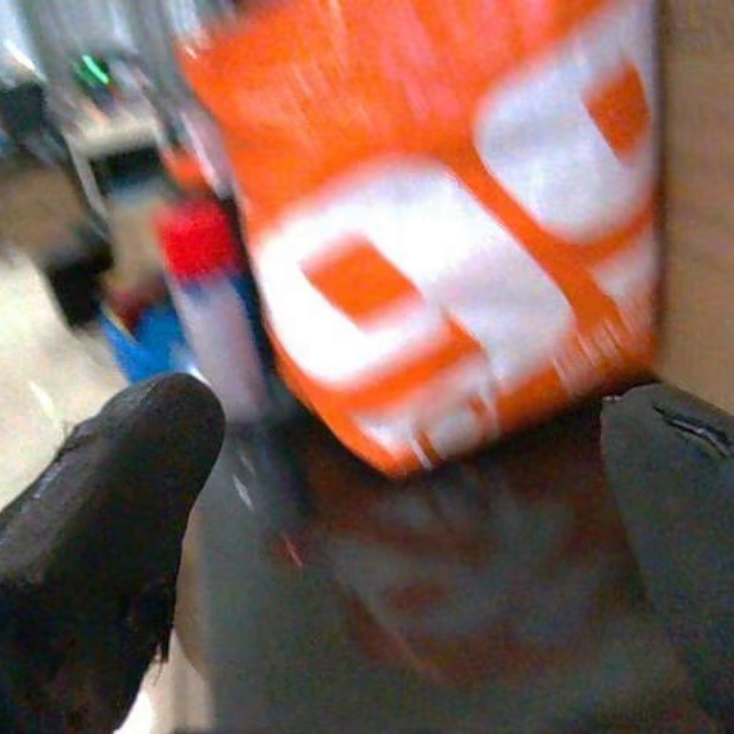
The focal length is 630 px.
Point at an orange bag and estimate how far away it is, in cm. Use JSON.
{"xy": [444, 161], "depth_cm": 39.4}
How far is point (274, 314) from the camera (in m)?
0.442
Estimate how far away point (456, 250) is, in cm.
41.8
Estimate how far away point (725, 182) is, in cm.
36.2
